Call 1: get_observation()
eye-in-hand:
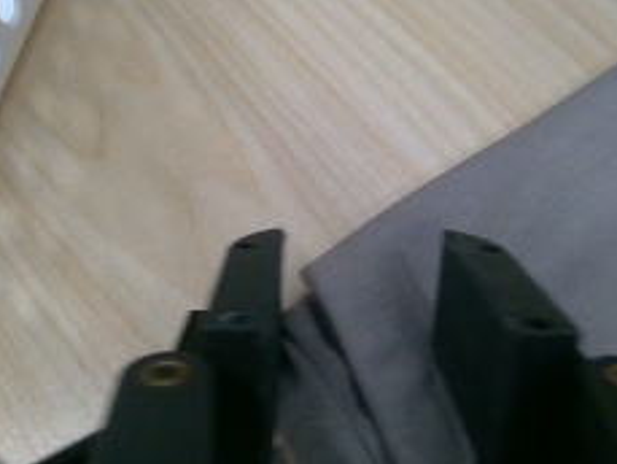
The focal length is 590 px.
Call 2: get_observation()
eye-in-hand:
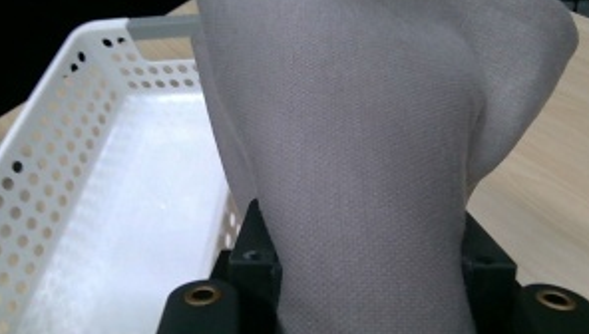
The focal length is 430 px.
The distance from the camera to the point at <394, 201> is 7.7 cm.
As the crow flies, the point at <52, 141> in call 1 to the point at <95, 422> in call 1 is 6.3 cm.
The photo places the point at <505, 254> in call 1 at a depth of 8.8 cm.
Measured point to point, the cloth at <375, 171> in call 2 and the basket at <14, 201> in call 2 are 30.5 cm apart.
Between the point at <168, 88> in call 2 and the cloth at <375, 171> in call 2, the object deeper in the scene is the point at <168, 88> in call 2.
